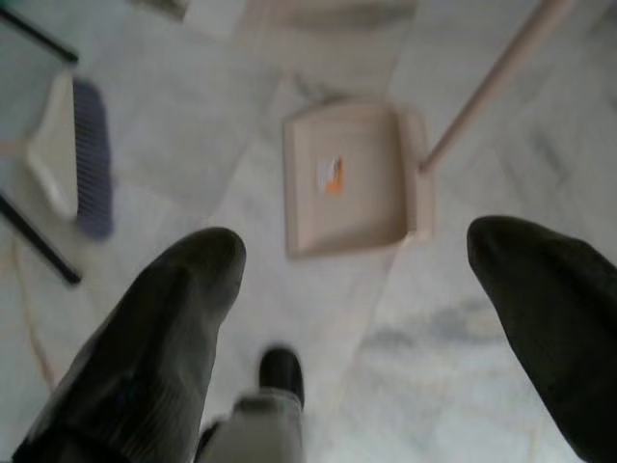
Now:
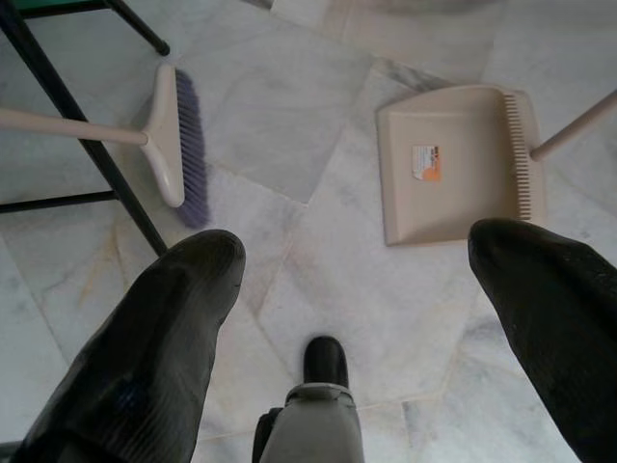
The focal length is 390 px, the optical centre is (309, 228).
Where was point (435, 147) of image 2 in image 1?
[338, 159]
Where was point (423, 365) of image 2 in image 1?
[322, 375]
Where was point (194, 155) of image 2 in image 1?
[93, 168]
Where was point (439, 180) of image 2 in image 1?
[340, 192]
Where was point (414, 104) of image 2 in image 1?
[317, 117]
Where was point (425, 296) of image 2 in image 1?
[325, 307]
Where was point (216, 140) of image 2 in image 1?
[123, 151]
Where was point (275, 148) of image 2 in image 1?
[181, 159]
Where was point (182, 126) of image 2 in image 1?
[79, 138]
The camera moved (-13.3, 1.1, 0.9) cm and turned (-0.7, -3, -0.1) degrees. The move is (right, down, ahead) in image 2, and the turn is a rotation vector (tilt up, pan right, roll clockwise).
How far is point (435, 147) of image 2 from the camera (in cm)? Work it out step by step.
In image 1: (338, 159)
Lens distortion: small
Corrected for the turn = (338, 159) rotated by (0.7, 3, 0.1) degrees = (359, 154)
Shift in x = 359 − 435 = -76 px
Pixels from centre = 359 − 309 = 50 px
Depth = (focal length × move right − pixels from centre × move ahead) ÷ shift = (390 × (-13.3) − 50 × 0.9) ÷ (-76) = (-5187 − 45) ÷ (-76) = -5232 ÷ (-76) = 68.8 cm
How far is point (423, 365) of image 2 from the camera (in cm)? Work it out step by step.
In image 1: (322, 375)
Lens distortion: small
Corrected for the turn = (322, 375) rotated by (0.7, 3, 0.1) degrees = (342, 370)
Shift in x = 342 − 423 = -81 px
Pixels from centre = 342 − 309 = 33 px
Depth = (focal length × move right − pixels from centre × move ahead) ÷ shift = (390 × (-13.3) − 33 × 0.9) ÷ (-81) = (-5187 − 29.7) ÷ (-81) = -5216.7 ÷ (-81) = 64.4 cm
